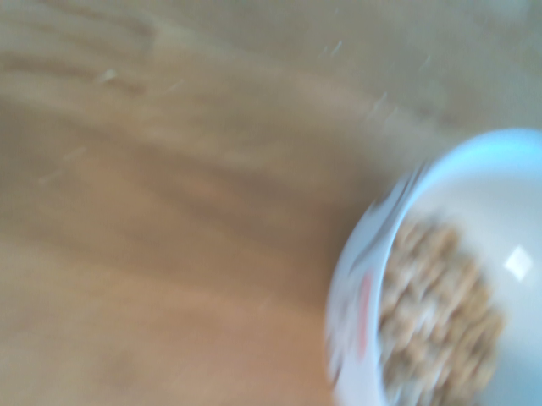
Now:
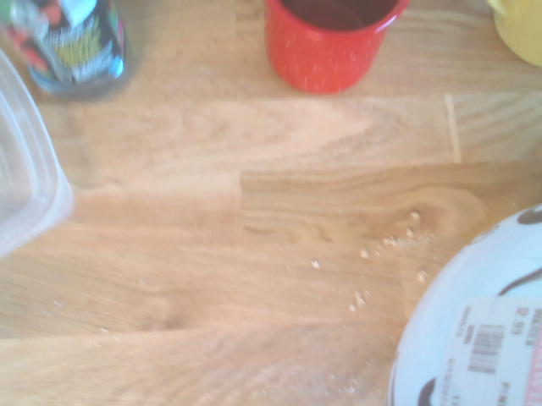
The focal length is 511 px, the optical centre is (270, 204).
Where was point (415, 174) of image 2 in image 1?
out of view
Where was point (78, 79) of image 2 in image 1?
out of view
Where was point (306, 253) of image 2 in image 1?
out of view
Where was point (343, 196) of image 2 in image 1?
out of view
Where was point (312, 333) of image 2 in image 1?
out of view
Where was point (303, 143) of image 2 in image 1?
out of view
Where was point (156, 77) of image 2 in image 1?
out of view
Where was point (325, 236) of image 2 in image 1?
out of view
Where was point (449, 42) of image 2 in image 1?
out of view
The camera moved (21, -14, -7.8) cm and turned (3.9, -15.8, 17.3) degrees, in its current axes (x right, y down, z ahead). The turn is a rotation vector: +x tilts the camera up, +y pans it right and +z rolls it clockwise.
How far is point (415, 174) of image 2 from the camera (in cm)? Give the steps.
Match in image 1: out of view, so can't triangulate
Estimated depth: about 34.8 cm
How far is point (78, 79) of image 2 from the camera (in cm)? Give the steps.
Match in image 1: out of view, so can't triangulate
Estimated depth: about 31.7 cm
